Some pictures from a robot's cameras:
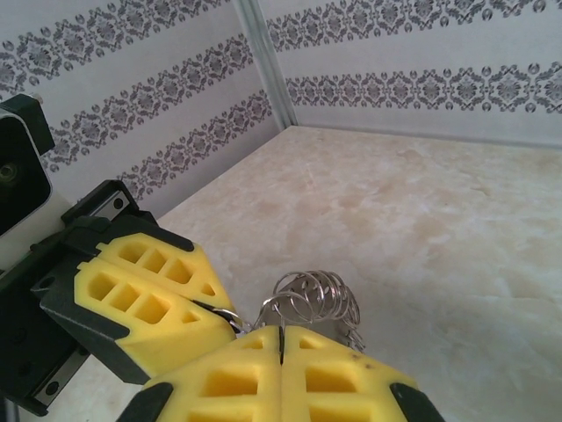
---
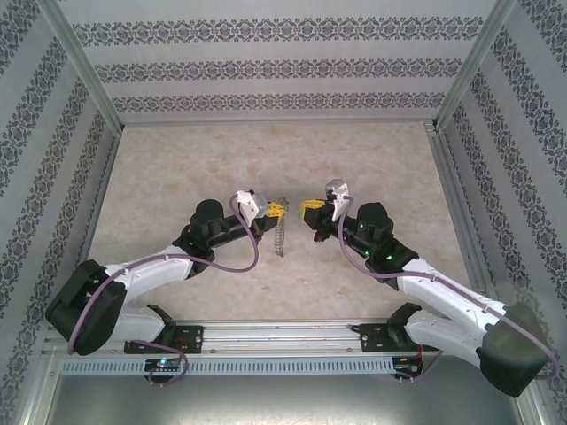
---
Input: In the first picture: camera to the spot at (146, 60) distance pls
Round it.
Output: It's roughly 67 cm from the lens.
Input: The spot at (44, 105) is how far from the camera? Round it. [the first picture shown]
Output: Estimated at 59 cm.
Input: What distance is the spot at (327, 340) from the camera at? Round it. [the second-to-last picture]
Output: It's roughly 8 cm from the lens.
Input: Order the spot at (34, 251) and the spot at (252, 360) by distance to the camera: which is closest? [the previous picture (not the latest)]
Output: The closer one is the spot at (252, 360).
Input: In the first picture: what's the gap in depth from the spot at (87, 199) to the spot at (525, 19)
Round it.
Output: The spot at (525, 19) is farther by 27 cm.
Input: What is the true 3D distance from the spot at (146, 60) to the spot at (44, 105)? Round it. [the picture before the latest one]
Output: Just about 20 cm.
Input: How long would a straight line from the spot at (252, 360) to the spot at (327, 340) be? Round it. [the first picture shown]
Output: My estimate is 2 cm.
